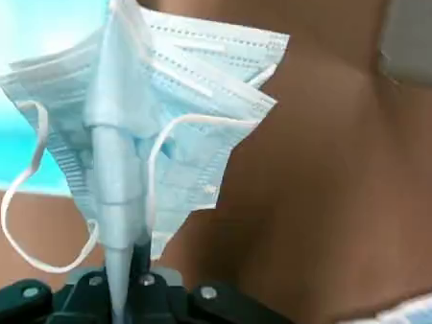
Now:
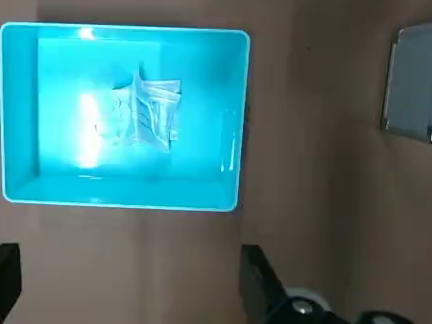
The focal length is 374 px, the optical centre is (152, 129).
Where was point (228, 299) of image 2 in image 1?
hidden
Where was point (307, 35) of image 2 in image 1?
out of view
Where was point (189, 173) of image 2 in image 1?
hidden
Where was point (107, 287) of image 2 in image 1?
out of view
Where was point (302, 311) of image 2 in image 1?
on the gripper
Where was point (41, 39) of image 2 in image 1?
out of view
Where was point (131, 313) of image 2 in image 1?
out of view
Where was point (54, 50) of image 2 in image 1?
out of view
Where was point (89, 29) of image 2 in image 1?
out of view
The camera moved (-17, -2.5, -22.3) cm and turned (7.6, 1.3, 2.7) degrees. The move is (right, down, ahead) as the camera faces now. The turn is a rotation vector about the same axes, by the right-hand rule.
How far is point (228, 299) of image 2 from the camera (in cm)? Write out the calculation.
Same point in image 1: hidden, so can't triangulate
Depth by eye ≈ 63.1 cm
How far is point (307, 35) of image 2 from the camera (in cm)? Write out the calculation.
Same point in image 1: out of view, so can't triangulate
Depth by eye ≈ 56.6 cm
